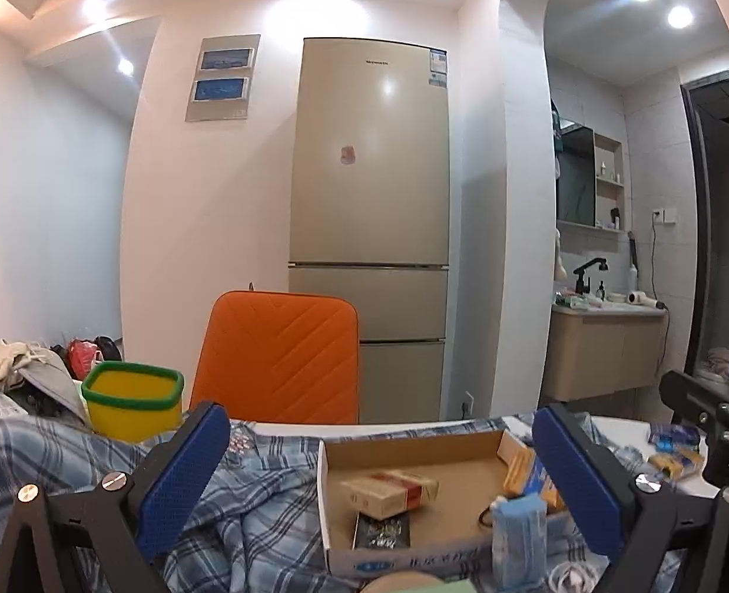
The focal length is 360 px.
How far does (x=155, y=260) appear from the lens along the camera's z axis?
1.525 m

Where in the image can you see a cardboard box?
(410,457)

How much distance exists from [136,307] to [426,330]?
138.1 cm

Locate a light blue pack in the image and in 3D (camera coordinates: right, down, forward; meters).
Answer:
[518, 540], at (0.115, 0.186, 0.211)

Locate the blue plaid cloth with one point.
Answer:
(239, 542)

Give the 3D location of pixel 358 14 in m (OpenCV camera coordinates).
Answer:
(-0.050, -1.495, 1.494)

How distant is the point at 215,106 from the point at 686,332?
2.697 m

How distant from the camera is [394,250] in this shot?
3.749 ft

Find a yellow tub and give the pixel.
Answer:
[135, 398]

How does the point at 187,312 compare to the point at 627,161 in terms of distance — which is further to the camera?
the point at 627,161

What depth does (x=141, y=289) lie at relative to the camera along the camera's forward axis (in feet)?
5.019

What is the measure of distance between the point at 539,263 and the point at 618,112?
1.537 meters

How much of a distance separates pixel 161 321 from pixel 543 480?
1.723m

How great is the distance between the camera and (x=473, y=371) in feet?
4.989

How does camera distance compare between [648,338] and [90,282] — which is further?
[90,282]

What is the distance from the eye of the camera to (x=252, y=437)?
0.460 metres

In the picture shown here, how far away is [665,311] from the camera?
139.0cm

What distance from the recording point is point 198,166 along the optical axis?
1.504 metres

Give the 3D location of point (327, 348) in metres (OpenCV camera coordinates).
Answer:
(-0.073, 0.100, 0.699)

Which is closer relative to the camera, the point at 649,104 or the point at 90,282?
the point at 649,104

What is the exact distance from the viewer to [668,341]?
4.882 ft
